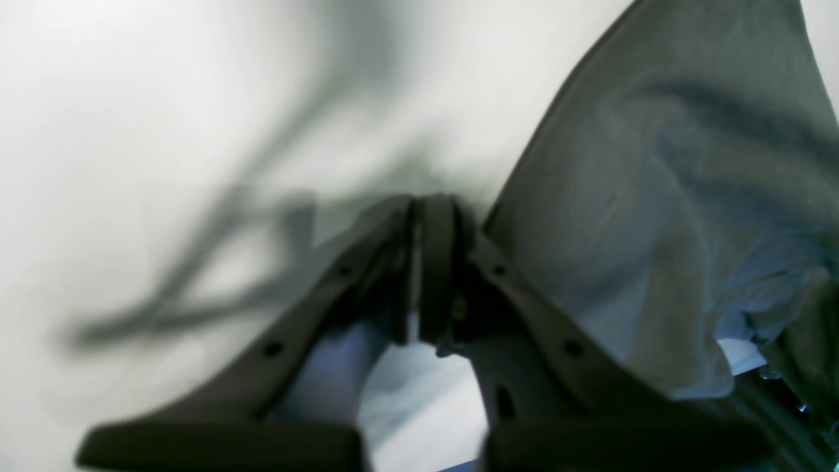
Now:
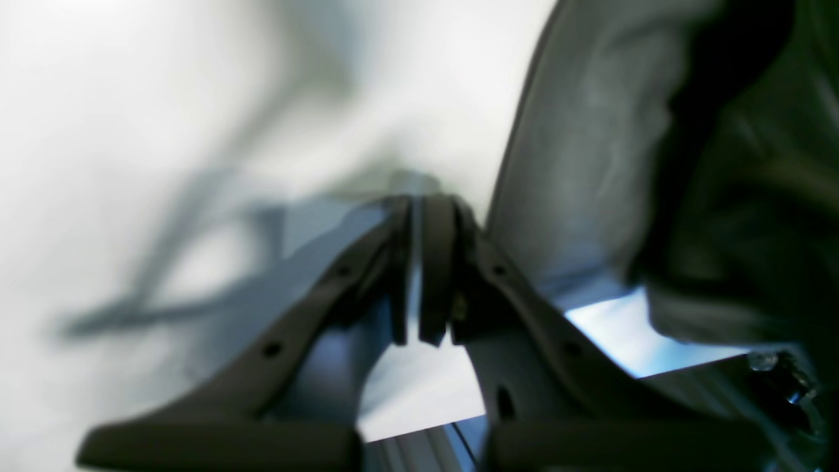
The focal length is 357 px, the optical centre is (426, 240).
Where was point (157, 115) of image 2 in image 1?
out of view
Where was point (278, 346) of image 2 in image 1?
on the gripper
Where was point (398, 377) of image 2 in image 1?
hidden
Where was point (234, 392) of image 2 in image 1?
on the gripper
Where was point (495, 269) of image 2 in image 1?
on the gripper
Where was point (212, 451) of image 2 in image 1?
on the gripper
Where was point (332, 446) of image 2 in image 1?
on the gripper
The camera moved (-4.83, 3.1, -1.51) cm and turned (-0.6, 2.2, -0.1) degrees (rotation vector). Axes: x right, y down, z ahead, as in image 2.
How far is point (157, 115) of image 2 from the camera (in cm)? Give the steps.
Match in image 1: out of view, so can't triangulate
Depth by eye: about 8.6 cm
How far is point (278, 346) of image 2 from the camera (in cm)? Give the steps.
Match in image 1: it moves with the camera, so can't triangulate
Depth by eye: about 6.5 cm
